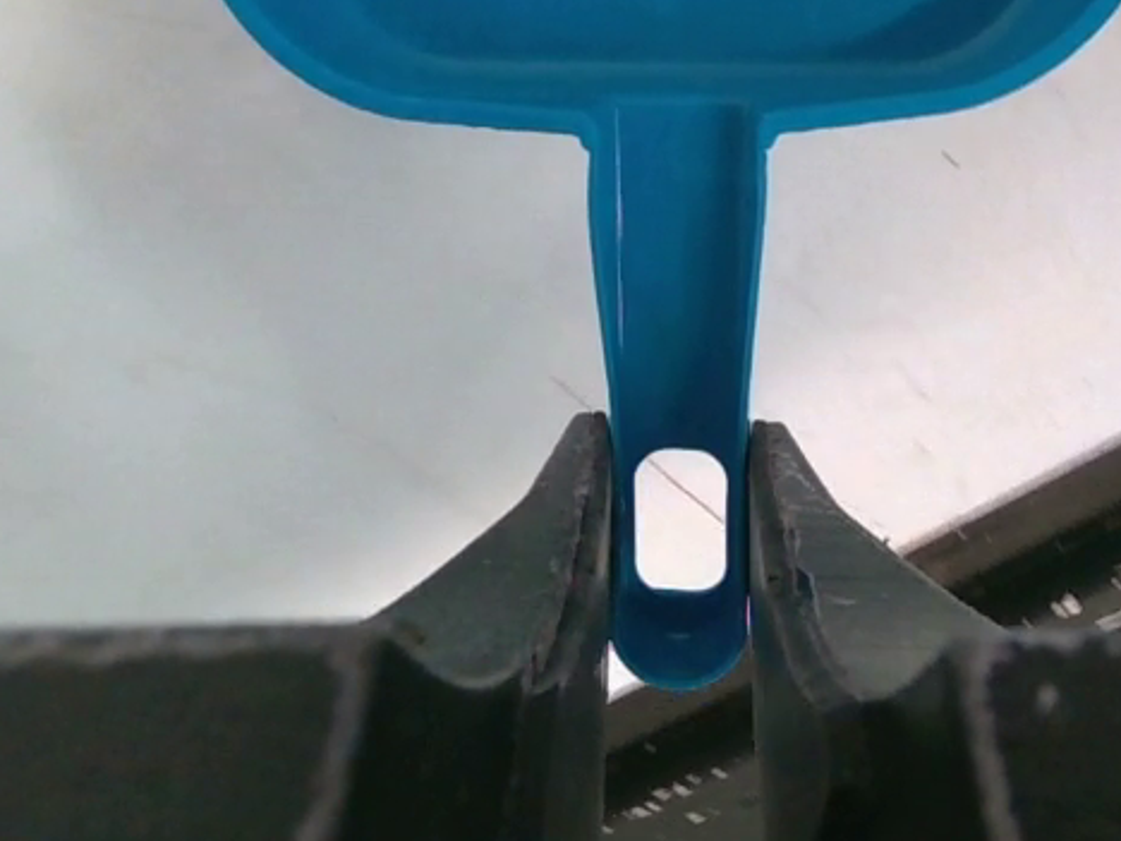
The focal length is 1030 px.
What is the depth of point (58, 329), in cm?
23.4
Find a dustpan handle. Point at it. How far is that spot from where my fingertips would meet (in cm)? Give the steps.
Where the fingertips would meet: pixel (696, 446), depth ≈ 14.9 cm
Dustpan handle: pixel (676, 152), depth ≈ 12.5 cm
Ahead = object depth − fingertip depth = 12.5 − 14.9 = -2.4 cm
Right of the fingertips ≈ -0.2 cm
Down from the fingertips ≈ -3.8 cm
Distance = √(ahead² + right² + down²) = √((-2.4)² + (-0.2)² + (-3.8)²) = 4.5 cm
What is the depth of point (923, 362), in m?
0.230
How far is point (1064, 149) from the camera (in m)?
0.222
